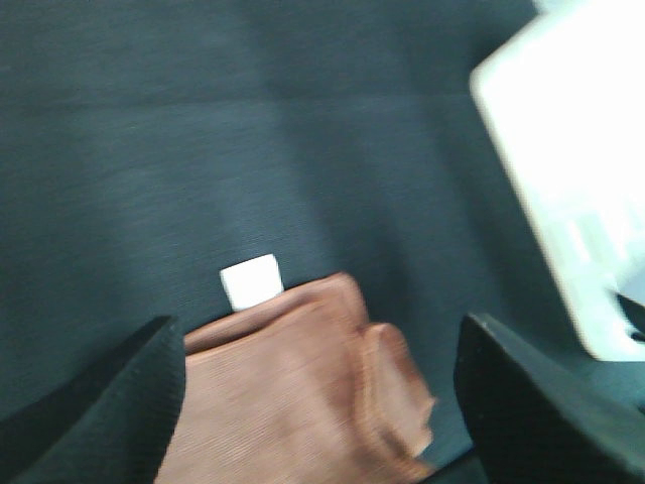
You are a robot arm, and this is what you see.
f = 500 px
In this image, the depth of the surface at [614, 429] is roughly 72 mm.
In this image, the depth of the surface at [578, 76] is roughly 433 mm.
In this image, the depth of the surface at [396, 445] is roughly 332 mm.
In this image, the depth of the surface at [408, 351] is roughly 362 mm.
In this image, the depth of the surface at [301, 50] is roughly 395 mm.
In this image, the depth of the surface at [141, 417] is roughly 94 mm.
